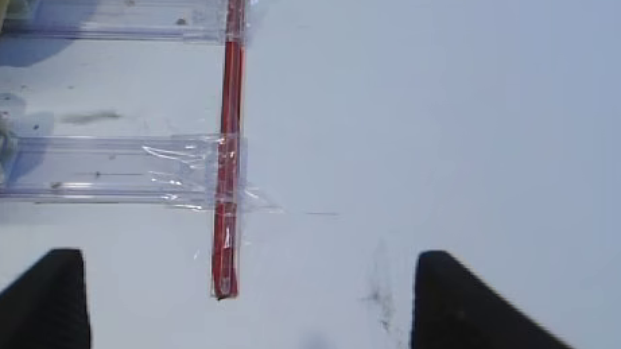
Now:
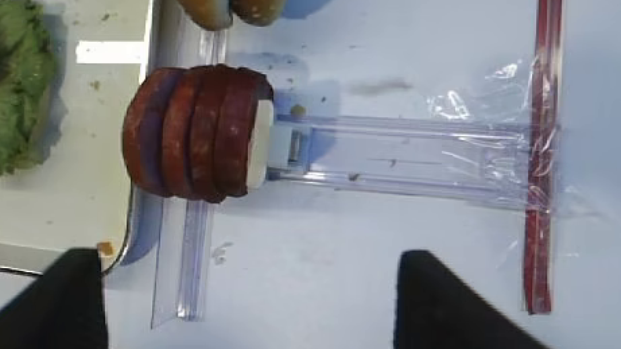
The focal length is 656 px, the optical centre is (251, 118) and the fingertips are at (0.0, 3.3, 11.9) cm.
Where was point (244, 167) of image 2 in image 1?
out of view
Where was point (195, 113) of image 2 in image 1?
out of view
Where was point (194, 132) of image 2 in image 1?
out of view
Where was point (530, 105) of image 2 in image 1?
[219, 129]
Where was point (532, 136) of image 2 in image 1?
[221, 148]
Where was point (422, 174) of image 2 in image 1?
[124, 183]
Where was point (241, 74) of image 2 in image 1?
out of view
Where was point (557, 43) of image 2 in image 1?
[239, 85]
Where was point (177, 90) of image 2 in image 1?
out of view
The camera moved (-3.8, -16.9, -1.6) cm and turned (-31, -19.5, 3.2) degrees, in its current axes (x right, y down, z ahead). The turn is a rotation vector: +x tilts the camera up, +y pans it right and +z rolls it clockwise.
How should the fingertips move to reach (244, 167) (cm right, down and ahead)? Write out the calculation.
In image 1: out of view, so can't triangulate
Estimated depth: about 29.3 cm
Right of the camera = (x - centre x) * depth / focal length = (244 - 251) * 29.3 / 656 = -0.3 cm
Down from the camera = (y - centre y) * depth / focal length = (167 - 118) * 29.3 / 656 = 2.2 cm
From the fingertips = (right, down, depth) - fingertips = (-0.3, 2.2, 29.3) - (0.0, 3.3, 11.9) = (-0.3, -1.1, 17.4) cm
Would the fingertips close on that exact spot? no
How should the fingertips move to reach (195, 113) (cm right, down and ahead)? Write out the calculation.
In image 1: out of view, so can't triangulate
Estimated depth: about 29.2 cm
Right of the camera = (x - centre x) * depth / focal length = (195 - 251) * 29.2 / 656 = -2.5 cm
Down from the camera = (y - centre y) * depth / focal length = (113 - 118) * 29.2 / 656 = -0.2 cm
From the fingertips = (right, down, depth) - fingertips = (-2.5, -0.2, 29.2) - (0.0, 3.3, 11.9) = (-2.5, -3.5, 17.3) cm
Would the fingertips close on that exact spot? no
